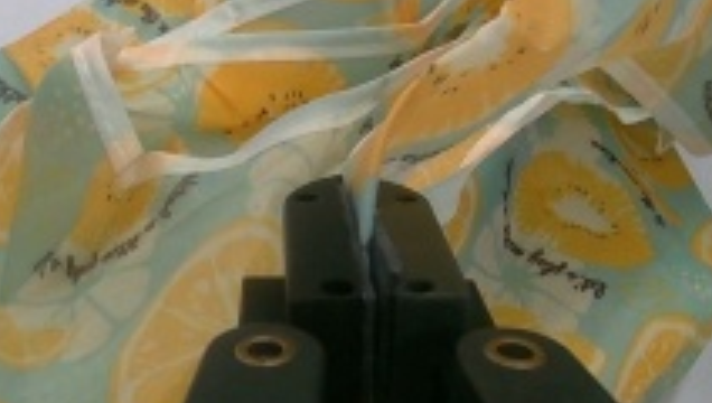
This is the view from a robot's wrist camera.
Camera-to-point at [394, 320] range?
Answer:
Looks like 85 millimetres.
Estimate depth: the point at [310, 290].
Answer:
Around 87 millimetres.
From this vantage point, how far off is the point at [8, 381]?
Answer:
176 millimetres from the camera.
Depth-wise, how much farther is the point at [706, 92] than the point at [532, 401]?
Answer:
Close to 163 millimetres.
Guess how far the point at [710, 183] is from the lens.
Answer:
Approximately 355 millimetres.
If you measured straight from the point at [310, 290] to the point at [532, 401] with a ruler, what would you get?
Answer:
About 29 millimetres.
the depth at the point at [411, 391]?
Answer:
It's about 86 millimetres away.
